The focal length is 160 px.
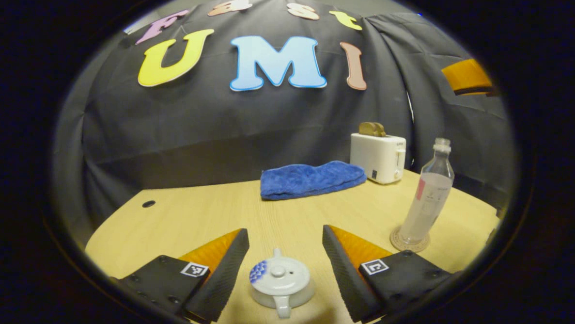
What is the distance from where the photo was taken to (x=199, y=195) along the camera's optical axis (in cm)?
45.2

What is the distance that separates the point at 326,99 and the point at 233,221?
1.893 ft

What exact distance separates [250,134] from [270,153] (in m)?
0.105

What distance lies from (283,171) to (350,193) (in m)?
0.251

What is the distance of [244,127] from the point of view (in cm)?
50.7

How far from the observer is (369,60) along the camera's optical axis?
568 millimetres

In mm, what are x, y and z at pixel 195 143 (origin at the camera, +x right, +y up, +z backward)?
(-320, 76, -468)

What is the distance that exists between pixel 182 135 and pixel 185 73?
0.908 ft

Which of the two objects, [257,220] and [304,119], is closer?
[257,220]

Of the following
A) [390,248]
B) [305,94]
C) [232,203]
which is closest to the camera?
[390,248]

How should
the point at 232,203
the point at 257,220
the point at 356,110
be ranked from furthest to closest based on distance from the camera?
the point at 356,110
the point at 232,203
the point at 257,220

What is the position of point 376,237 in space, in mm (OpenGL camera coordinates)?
(168, -158, -222)

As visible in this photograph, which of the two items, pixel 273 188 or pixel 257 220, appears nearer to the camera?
pixel 257 220

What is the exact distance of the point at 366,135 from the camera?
499mm

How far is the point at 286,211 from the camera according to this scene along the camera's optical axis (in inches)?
14.13

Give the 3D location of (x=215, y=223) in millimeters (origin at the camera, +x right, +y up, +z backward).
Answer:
(-166, -163, -306)

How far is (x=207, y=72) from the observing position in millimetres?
421

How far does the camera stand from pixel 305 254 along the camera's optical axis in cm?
21.0

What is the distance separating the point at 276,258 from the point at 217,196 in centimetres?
38.6

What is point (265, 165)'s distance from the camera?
56.7cm

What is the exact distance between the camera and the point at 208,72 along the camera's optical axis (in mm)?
423

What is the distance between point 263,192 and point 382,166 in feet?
1.253

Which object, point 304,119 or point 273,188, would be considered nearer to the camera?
point 273,188
